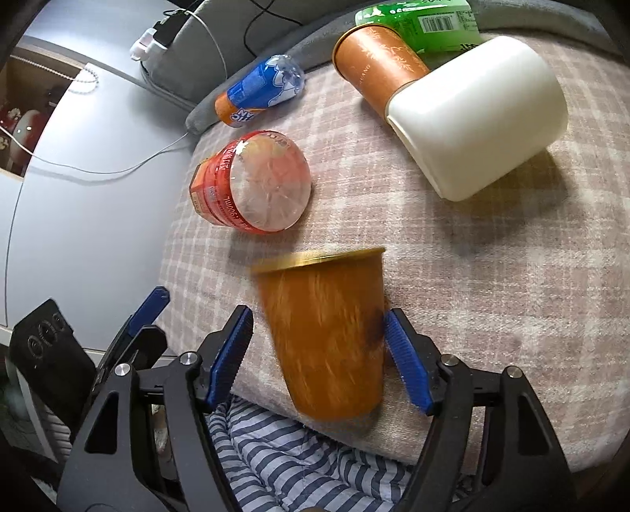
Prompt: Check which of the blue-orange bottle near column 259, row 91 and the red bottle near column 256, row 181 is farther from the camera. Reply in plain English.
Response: In this photo, of the blue-orange bottle near column 259, row 91 and the red bottle near column 256, row 181, the more distant one is the blue-orange bottle.

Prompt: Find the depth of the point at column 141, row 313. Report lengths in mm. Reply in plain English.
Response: The point at column 141, row 313 lies at roughly 172mm from the camera.

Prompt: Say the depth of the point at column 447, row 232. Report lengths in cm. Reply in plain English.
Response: Relative to the camera, the point at column 447, row 232 sits at a depth of 13.3cm.

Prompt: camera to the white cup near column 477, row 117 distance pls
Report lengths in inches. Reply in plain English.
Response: From the lens, the white cup near column 477, row 117 is about 3.1in away.

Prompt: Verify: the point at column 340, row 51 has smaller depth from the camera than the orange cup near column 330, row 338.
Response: No

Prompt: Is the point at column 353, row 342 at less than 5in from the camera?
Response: Yes

